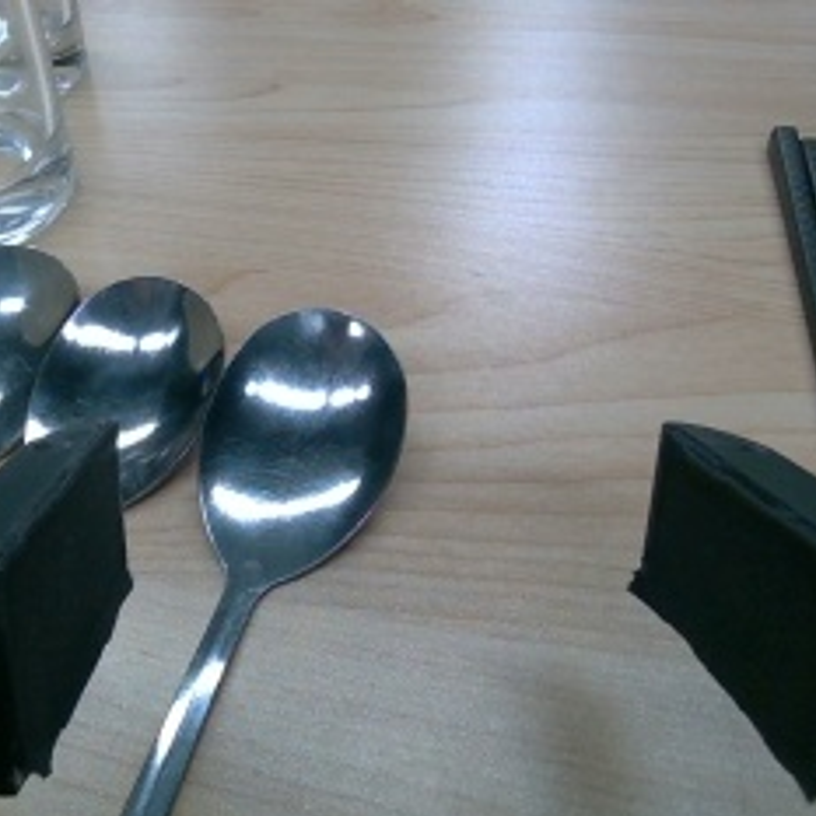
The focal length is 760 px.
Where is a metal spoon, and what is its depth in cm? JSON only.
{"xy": [131, 365], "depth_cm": 13.9}
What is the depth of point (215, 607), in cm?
12.8
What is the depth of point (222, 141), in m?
0.228
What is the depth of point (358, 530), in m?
0.137
